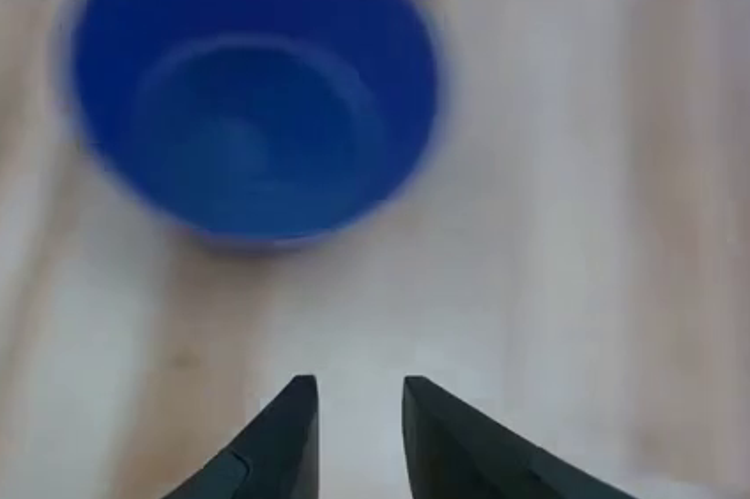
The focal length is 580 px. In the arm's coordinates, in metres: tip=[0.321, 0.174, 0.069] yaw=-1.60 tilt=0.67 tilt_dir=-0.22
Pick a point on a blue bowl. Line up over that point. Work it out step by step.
Blue bowl: pixel (257, 78)
Where the gripper would land: (300, 425)
Error right in the picture ~ -0.017 m
Error up in the picture ~ 0.130 m
Picture right, in the arm's axes = (cos(yaw), sin(yaw)) = (cos(-1.60), sin(-1.60)) = (-0.029, -1.000)
Picture up, in the arm's axes = (-sin(yaw), cos(yaw)) = (1.000, -0.029)
Move = error right * picture right + error up * picture up = -0.017 * (-0.029, -1.000) + 0.130 * (1.000, -0.029) = (0.130, 0.013) m
Target = tip + move = (0.321, 0.174) + (0.130, 0.013) = (0.451, 0.187) m
Length of the move = sqrt(0.130**2 + 0.013**2) = 0.131 m
Lined up before moving (within 0.02 m)? 0.131 >= 0.02, so no
